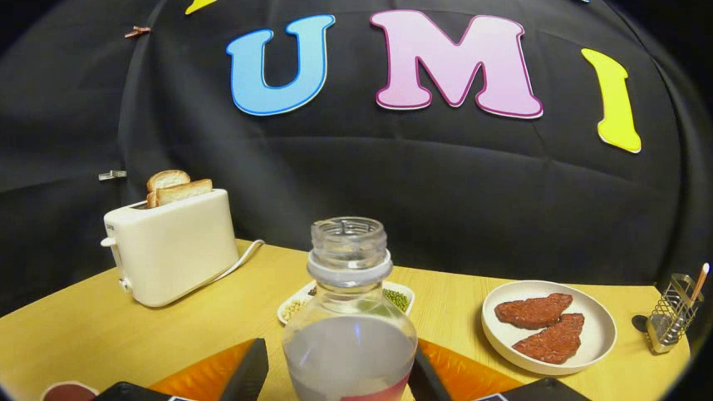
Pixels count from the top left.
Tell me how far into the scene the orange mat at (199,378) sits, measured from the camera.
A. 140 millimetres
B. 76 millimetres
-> B. 76 millimetres
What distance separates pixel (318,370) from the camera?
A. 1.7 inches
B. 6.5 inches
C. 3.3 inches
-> C. 3.3 inches
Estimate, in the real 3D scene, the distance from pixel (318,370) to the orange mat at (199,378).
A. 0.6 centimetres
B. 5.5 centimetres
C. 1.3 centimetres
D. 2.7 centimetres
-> B. 5.5 centimetres
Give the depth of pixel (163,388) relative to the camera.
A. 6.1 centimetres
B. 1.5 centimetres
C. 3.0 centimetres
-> A. 6.1 centimetres
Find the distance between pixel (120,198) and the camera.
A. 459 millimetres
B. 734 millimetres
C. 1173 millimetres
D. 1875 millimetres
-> B. 734 millimetres
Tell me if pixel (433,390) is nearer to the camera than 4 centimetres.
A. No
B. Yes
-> A. No
